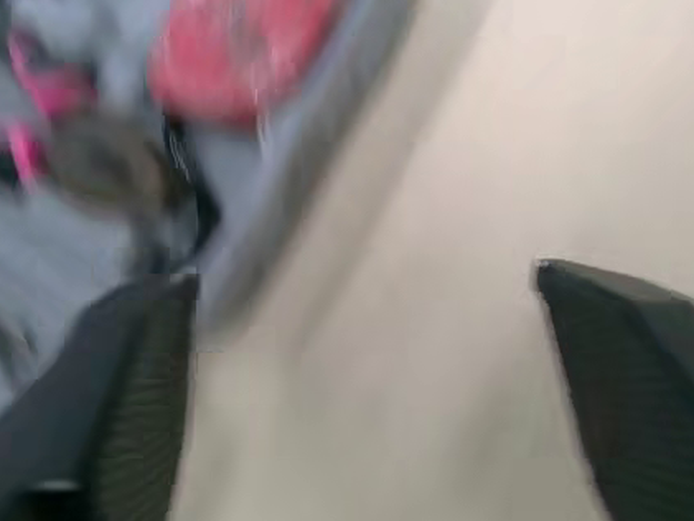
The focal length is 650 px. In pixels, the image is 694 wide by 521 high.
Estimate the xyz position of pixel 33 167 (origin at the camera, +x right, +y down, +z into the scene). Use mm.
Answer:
(-95, -28, 188)

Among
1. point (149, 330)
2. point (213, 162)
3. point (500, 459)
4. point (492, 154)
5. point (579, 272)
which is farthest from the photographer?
point (213, 162)

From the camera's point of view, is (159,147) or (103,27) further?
(103,27)

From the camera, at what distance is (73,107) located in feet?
0.616

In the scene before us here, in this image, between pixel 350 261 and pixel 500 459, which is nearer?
pixel 500 459

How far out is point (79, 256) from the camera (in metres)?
0.168

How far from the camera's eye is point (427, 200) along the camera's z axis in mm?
145

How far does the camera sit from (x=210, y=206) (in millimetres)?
164

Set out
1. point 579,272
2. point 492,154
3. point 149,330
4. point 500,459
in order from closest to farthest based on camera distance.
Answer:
point 149,330, point 579,272, point 500,459, point 492,154

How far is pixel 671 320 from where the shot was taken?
76 mm

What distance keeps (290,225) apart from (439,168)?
1.50 inches

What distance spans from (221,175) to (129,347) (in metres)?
0.102

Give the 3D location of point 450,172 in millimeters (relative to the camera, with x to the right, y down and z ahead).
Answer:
(23, -20, 144)

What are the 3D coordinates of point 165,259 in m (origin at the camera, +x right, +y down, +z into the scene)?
(-0.047, 0.000, 0.164)

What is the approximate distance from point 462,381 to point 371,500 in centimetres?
3.0

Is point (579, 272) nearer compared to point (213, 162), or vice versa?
point (579, 272)

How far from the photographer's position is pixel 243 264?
0.150 m

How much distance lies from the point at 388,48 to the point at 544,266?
0.253 ft

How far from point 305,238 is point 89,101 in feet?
0.279

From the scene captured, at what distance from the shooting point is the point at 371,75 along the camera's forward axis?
0.156m

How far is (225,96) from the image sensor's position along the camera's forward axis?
0.156 metres

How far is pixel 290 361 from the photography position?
148 mm

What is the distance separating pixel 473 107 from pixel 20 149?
0.136m
